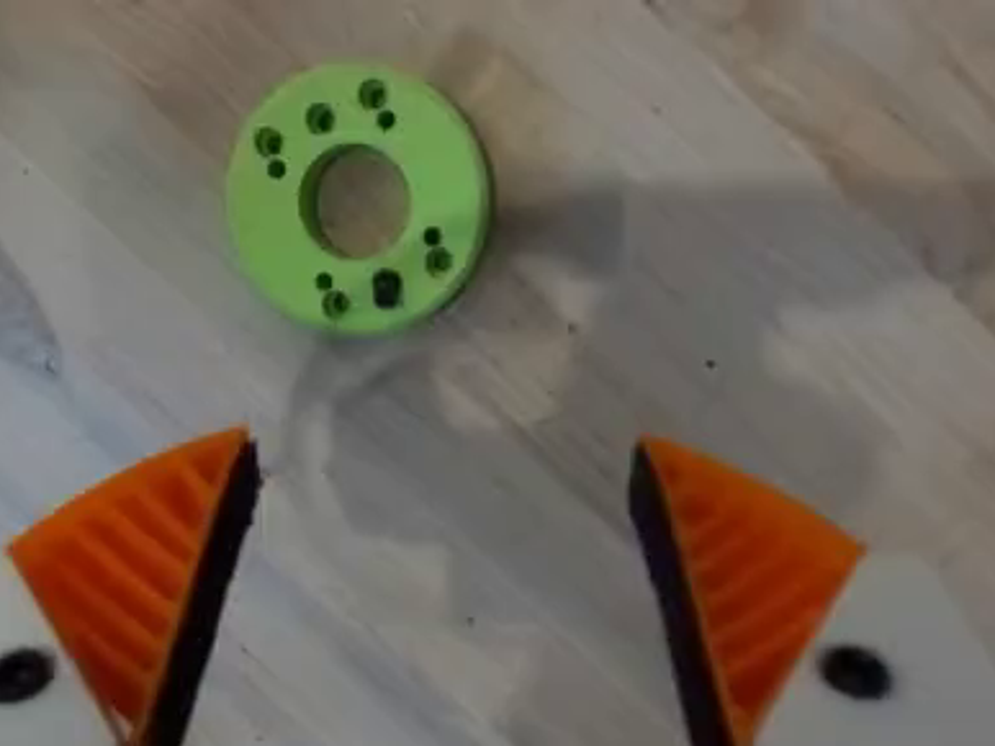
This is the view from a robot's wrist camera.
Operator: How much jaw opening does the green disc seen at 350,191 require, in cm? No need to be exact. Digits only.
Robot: 9
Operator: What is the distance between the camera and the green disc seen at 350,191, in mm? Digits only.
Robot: 328
